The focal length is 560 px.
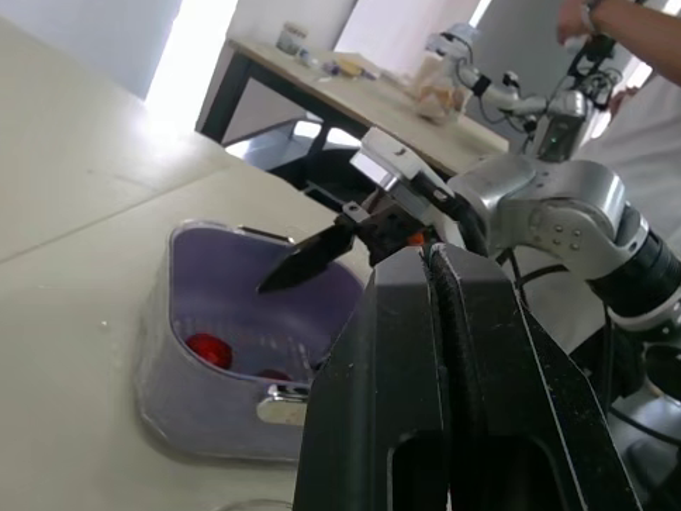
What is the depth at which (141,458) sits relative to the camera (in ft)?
0.990

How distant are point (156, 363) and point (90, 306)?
117 millimetres

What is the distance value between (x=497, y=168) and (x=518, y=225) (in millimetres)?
42

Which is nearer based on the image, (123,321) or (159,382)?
(159,382)

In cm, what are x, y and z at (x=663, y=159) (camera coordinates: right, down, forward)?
(54.1, -16.0, 88.1)

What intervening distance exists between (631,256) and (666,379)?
9.4 cm

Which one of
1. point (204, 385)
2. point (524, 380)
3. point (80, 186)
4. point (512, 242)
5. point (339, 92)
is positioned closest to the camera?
point (524, 380)

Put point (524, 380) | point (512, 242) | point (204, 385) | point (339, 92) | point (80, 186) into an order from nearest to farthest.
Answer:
point (524, 380), point (204, 385), point (512, 242), point (80, 186), point (339, 92)

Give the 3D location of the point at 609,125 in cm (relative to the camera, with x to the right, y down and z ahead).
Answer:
(48.8, -23.4, 95.6)

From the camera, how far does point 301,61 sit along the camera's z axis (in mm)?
1447

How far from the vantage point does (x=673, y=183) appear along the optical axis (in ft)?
2.881

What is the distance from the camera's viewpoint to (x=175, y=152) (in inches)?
26.04

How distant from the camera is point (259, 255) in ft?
1.326

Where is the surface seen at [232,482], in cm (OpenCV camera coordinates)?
(-5.8, 12.4, 31.4)

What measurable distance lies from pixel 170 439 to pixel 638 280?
29.5cm

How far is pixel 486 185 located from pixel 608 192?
76 millimetres

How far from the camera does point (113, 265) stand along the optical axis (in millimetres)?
425

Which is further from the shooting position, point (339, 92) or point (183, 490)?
point (339, 92)

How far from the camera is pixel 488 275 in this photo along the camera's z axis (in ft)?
0.248

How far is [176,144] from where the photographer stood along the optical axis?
68.4 centimetres

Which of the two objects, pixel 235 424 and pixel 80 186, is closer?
pixel 235 424

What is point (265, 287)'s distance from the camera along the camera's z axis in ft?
1.303

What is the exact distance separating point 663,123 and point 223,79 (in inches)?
37.87
